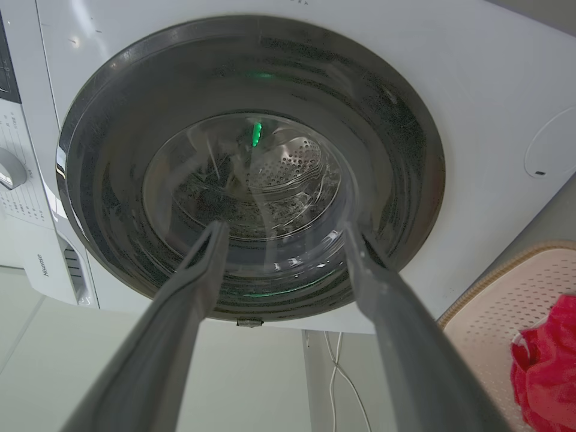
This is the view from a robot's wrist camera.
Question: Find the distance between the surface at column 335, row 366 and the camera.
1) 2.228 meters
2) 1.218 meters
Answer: 2

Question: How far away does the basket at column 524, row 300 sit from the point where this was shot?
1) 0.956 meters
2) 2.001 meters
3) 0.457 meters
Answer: 3

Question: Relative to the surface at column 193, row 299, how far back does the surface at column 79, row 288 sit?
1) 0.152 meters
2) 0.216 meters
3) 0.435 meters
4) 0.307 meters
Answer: 3

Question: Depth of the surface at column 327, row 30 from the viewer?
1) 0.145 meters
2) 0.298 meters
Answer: 2

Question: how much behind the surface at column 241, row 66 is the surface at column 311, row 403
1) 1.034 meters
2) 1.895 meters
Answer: 1

